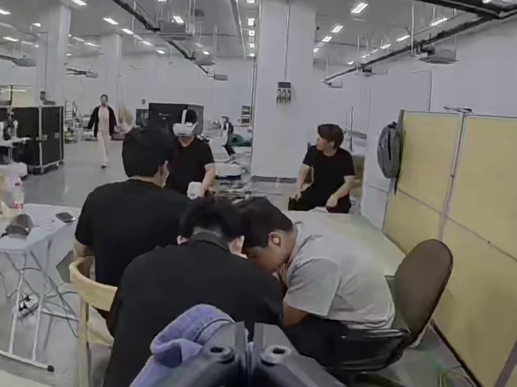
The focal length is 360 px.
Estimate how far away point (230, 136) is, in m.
7.122
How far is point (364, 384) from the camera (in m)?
1.504
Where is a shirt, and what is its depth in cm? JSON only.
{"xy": [131, 217], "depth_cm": 114.4}
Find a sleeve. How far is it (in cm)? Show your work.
Pixel: (314, 282)
Opposite edges: (289, 276), (336, 293)
Span in pixels = √((336 − 289)² + (293 − 276)²) = 50 px
Actual span ≈ 16.9 cm
Depth = focal length × actual span ÷ span in pixels = 360 × 16.9 ÷ 50 = 121.7 cm
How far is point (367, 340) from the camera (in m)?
1.243
